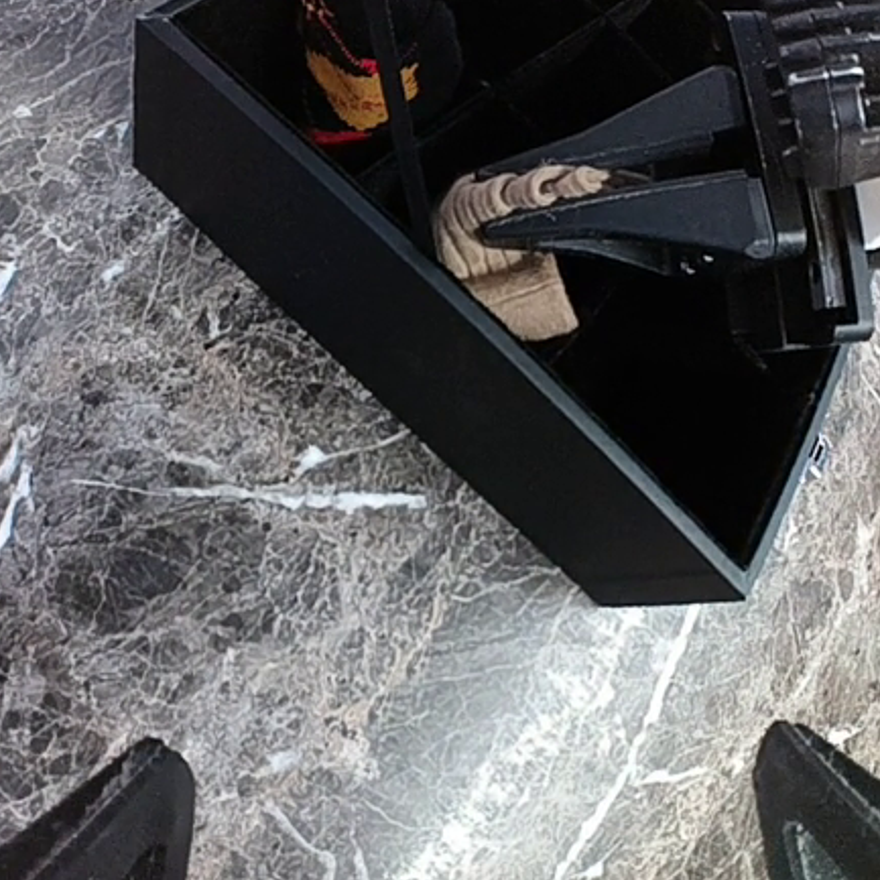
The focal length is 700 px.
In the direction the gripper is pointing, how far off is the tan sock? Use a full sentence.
Looking down the gripper's axis, the fingertips are behind the tan sock by 14.0 cm.
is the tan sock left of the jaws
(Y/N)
N
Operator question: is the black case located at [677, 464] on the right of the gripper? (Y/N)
Y
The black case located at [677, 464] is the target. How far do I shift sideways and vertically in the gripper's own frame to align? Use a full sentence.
To line the gripper up with the black case located at [677, 464] in its own frame, it should move 8.0 cm right and 3.6 cm down.
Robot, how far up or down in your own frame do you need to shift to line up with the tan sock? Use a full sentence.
To bring the jaws onto the tan sock vertically in the wrist view, the gripper should travel 3.8 cm up.
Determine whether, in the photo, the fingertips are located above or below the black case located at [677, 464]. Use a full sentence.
The fingertips appear below the black case located at [677, 464] in the photo.
